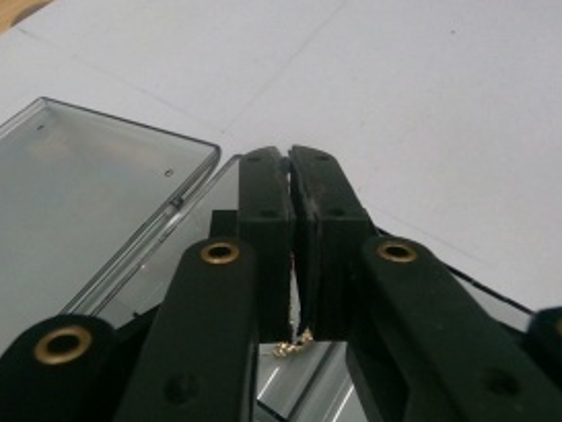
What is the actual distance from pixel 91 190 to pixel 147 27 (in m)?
0.120

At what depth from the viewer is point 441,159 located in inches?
8.66

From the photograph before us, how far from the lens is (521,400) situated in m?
0.051

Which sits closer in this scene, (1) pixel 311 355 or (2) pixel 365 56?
(1) pixel 311 355

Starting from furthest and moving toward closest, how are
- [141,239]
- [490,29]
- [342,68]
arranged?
[490,29], [342,68], [141,239]

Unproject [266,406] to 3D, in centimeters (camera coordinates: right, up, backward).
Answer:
(-0.5, -6.6, -14.9)

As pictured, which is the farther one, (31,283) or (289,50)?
(289,50)

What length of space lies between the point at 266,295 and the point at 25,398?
0.146ft

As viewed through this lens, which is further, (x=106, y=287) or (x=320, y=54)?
(x=320, y=54)

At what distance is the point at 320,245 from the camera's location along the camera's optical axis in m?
0.088

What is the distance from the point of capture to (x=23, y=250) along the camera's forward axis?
0.179 m

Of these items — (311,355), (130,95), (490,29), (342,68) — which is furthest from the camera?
(490,29)

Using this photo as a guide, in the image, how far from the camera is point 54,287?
0.171 metres

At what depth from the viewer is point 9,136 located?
21.1 centimetres

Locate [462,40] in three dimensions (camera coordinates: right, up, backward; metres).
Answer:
(0.108, 0.102, -0.273)

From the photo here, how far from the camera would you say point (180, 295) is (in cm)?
6.7

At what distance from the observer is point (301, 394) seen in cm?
15.4

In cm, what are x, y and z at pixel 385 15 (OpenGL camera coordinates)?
(6.5, 12.2, -28.2)

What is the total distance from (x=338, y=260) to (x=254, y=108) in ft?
0.520

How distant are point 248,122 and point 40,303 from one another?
0.411ft

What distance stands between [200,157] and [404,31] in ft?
0.502

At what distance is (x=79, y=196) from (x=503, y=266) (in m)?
0.185

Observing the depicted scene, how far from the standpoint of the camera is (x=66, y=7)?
26.9 centimetres
